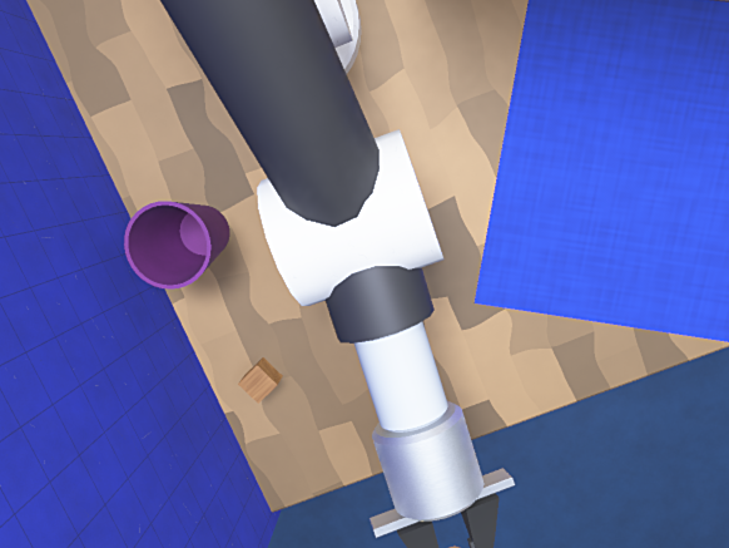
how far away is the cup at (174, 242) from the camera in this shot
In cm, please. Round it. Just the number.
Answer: 60
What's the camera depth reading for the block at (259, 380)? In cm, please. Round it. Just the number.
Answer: 61
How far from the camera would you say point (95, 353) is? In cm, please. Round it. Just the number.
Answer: 48
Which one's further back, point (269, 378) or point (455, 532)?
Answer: point (455, 532)
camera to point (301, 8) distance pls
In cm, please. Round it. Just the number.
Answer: 32
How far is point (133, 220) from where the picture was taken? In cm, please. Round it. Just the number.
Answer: 52
